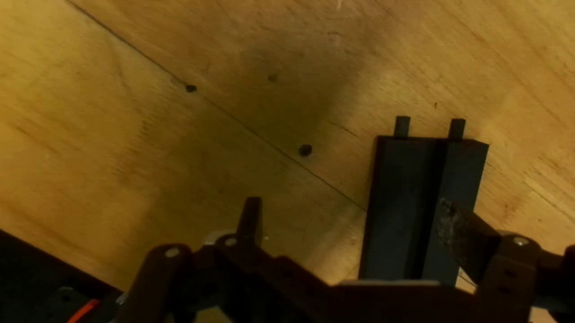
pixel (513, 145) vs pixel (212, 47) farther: Pixel (513, 145)
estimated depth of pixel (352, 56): 18.9 cm
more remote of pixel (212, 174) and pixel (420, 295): Pixel (212, 174)
